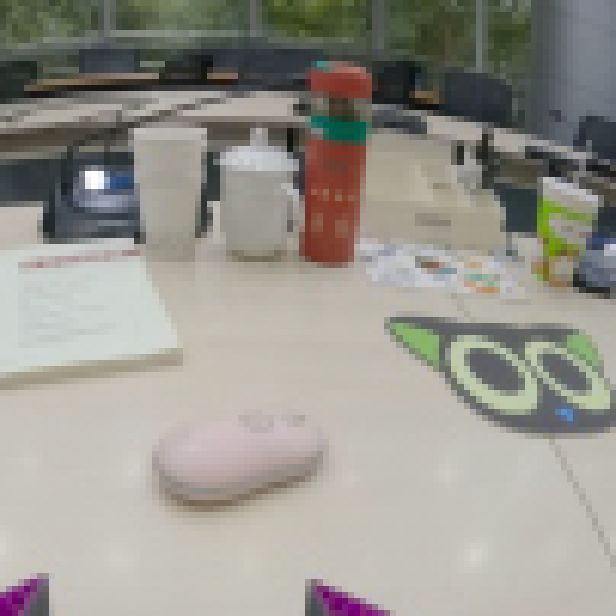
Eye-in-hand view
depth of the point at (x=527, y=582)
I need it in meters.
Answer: 0.262 m
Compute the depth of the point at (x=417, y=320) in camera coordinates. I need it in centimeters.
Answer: 51.5 cm
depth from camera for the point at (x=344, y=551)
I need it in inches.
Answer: 10.6 in
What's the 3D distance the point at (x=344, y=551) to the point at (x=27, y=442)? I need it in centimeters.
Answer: 21.1 cm
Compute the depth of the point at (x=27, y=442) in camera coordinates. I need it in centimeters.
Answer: 30.1 cm
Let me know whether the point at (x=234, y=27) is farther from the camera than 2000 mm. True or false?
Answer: True
